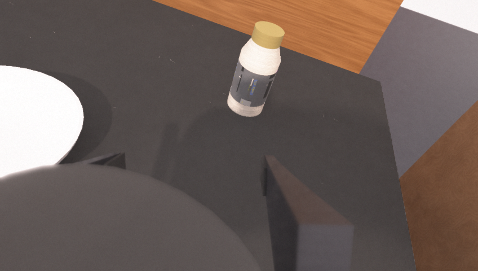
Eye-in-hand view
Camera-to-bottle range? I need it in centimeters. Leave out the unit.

30.3

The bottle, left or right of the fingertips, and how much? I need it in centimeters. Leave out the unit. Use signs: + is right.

+3.9

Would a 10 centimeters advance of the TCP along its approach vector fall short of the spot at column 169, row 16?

yes

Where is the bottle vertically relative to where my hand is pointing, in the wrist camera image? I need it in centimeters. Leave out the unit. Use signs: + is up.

+5.3

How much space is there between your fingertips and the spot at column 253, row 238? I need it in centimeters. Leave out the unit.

10.6

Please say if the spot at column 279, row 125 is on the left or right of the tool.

right

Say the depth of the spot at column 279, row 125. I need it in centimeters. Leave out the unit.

34.9

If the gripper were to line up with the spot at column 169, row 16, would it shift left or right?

left

